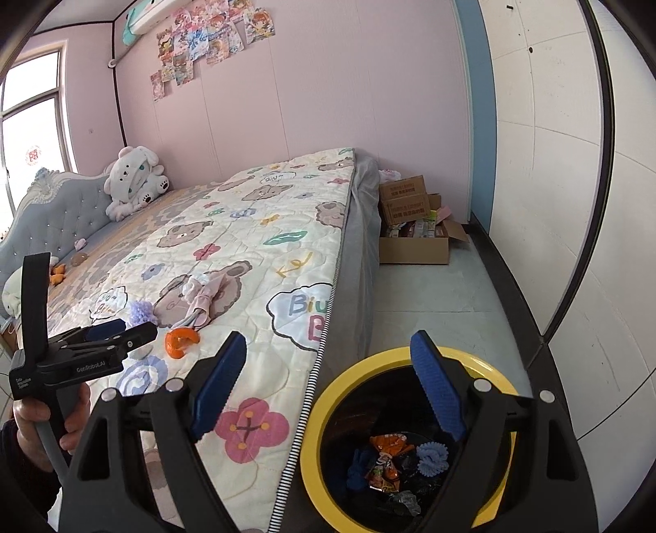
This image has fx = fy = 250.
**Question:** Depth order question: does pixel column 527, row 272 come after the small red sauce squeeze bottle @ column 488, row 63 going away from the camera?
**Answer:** This photo doesn't show any small red sauce squeeze bottle.

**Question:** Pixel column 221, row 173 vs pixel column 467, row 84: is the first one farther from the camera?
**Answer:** yep

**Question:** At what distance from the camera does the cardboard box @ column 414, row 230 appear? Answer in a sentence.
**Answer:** The cardboard box @ column 414, row 230 sits about 147.0 cm away.

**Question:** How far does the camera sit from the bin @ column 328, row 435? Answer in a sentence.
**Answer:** The camera is 26.9 cm from the bin @ column 328, row 435.

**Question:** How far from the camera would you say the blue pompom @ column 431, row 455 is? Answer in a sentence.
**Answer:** It's about 32.3 cm away.

